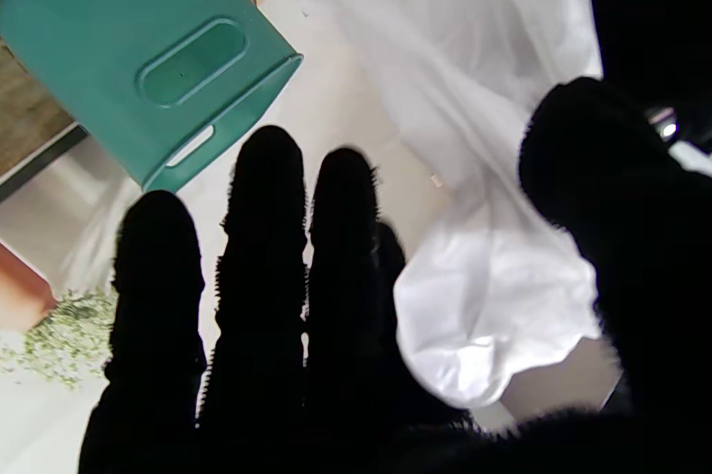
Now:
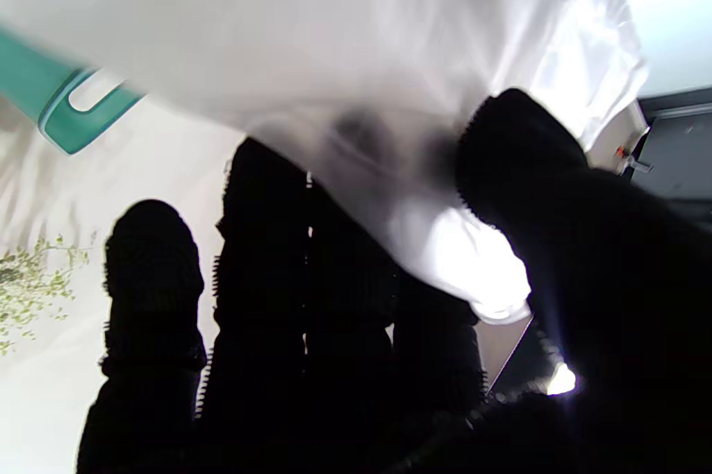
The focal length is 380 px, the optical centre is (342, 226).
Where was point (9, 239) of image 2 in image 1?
[90, 279]
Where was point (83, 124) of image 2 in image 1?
[170, 179]
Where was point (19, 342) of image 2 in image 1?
[86, 379]
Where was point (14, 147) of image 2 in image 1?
[105, 195]
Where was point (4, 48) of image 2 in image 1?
[122, 118]
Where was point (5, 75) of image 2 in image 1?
[119, 141]
